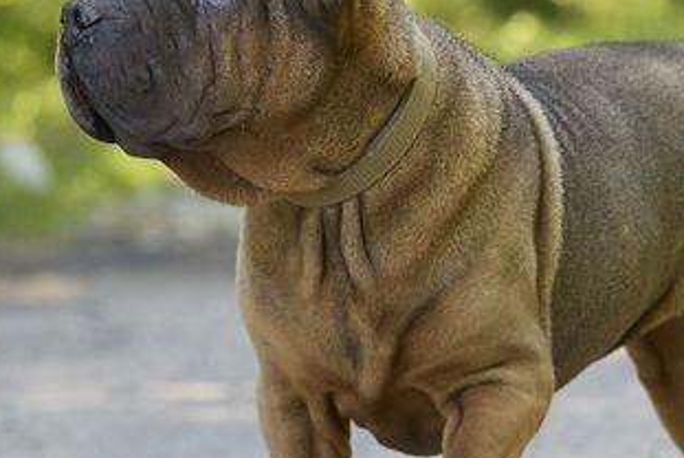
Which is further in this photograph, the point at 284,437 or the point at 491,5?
the point at 491,5

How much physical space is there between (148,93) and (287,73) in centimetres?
31

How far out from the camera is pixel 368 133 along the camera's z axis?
5643 millimetres

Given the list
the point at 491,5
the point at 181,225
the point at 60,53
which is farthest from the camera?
the point at 491,5

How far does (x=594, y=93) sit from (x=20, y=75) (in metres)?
12.0

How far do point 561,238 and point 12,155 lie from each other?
942 cm

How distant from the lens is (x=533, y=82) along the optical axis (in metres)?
6.34

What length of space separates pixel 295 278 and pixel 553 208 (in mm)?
626

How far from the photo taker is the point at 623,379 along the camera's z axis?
1074cm

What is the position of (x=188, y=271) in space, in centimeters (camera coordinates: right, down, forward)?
(-74, 21, 1319)

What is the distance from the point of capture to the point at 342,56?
556 cm

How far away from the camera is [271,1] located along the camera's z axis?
546 cm

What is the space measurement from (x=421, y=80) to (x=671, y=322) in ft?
4.42

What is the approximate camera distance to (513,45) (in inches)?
780

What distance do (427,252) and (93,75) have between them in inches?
33.5

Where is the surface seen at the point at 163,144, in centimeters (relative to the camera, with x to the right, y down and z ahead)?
(-35, -17, 544)

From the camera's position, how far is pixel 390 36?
560cm

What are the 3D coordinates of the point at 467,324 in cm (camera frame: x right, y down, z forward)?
(26, 20, 570)

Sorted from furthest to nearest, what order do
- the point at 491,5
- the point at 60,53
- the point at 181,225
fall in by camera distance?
the point at 491,5 > the point at 181,225 > the point at 60,53

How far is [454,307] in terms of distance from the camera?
5.70 metres

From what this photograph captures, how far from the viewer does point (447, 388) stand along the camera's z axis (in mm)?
5779

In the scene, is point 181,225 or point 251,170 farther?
point 181,225
